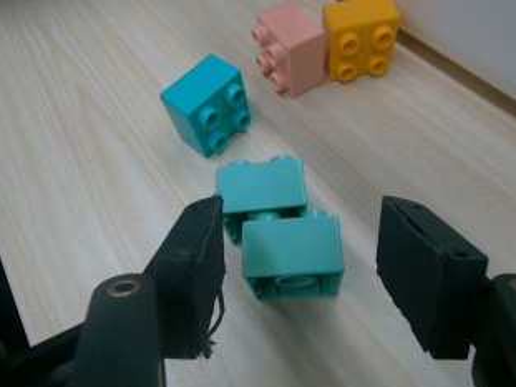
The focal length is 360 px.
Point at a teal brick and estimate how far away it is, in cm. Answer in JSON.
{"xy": [204, 102], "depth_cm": 14.9}
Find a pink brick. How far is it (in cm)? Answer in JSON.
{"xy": [289, 35], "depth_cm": 16.1}
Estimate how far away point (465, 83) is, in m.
0.176
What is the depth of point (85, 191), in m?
0.171
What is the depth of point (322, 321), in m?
0.131
